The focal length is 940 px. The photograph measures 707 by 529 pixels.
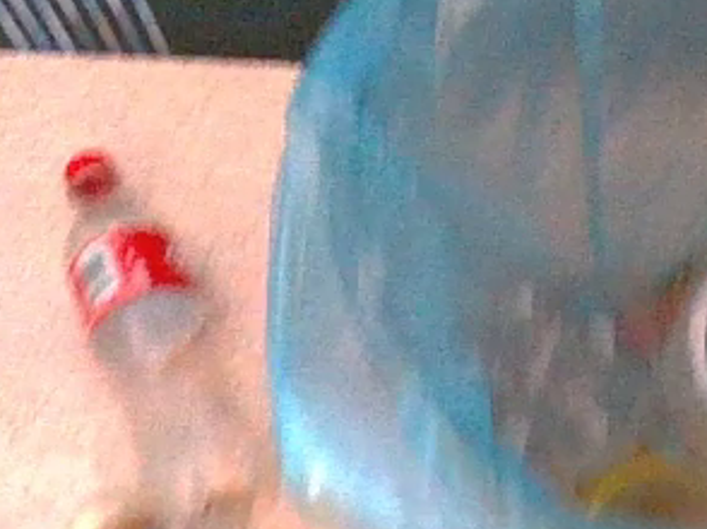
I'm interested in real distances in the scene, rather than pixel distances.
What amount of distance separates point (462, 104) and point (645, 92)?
8.8 cm

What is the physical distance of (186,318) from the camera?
48.4 cm

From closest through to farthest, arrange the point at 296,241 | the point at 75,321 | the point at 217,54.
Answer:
the point at 296,241 < the point at 75,321 < the point at 217,54

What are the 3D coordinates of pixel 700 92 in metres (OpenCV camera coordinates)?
(0.131, -0.065, 0.345)

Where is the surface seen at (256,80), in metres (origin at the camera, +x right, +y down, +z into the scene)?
(-0.063, -0.122, 0.631)

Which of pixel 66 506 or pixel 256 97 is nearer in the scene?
pixel 66 506

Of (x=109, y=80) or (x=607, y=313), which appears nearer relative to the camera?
(x=607, y=313)

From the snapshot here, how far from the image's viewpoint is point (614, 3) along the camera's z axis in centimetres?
30.3

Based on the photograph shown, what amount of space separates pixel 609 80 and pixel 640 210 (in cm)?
8.4

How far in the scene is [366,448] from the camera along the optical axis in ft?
0.719

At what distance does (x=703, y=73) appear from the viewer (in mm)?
337

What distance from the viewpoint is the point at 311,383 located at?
22.6 centimetres

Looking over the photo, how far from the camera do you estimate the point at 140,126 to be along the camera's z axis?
24.75 inches

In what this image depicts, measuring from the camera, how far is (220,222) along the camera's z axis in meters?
0.574

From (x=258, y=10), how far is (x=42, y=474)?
302 millimetres

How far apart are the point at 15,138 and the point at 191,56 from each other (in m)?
0.128

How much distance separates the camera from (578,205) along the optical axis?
1.239 ft

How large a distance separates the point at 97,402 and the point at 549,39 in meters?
0.336

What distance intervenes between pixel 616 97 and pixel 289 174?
0.517 ft

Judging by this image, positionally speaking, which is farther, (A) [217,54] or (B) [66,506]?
(A) [217,54]

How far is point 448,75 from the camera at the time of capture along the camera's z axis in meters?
0.279

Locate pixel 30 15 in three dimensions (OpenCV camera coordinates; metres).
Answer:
(-0.218, -0.169, 0.658)

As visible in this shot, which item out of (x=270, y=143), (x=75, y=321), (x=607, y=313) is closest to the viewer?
(x=607, y=313)
